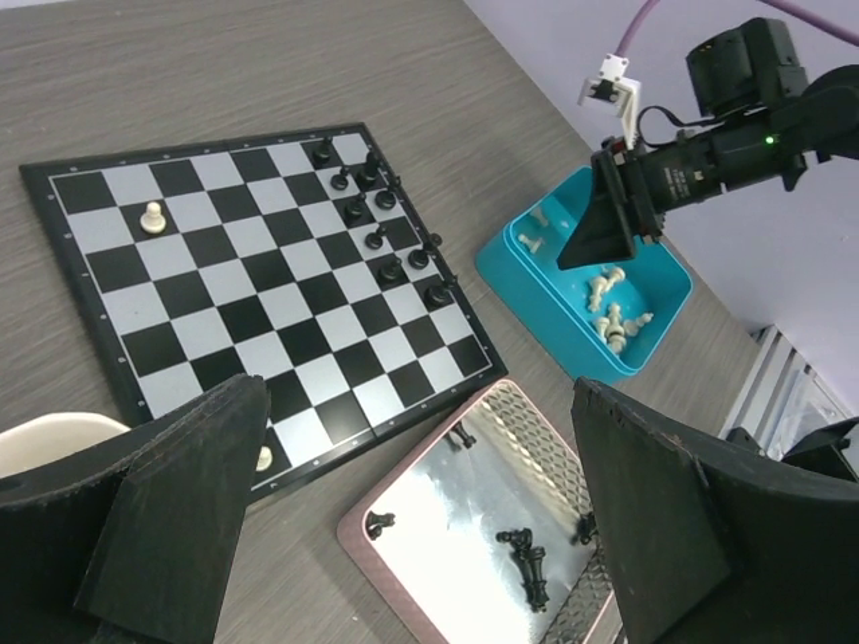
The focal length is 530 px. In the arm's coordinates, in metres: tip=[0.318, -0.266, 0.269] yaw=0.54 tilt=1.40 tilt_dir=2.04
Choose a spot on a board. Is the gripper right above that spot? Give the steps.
Board: at (254, 295)
Spot straight below the gripper: (267, 519)
Gap right in the picture ~ -0.035 m
Gap up in the picture ~ 0.152 m
Picture right, in the arm's axes = (cos(yaw), sin(yaw)) = (cos(0.54), sin(0.54)) = (0.858, 0.514)
Picture up, in the arm's axes = (-sin(yaw), cos(yaw)) = (-0.514, 0.858)
Move = gap right * picture right + gap up * picture up = -0.035 * (0.858, 0.514) + 0.152 * (-0.514, 0.858) = (-0.108, 0.112) m
New position = tip + move = (0.318, -0.266) + (-0.108, 0.112) = (0.210, -0.154) m
Distance to move = sqrt((-0.108)**2 + 0.112**2) = 0.156 m
Lined up (within 0.02 m)? 0.156 >= 0.02, so no
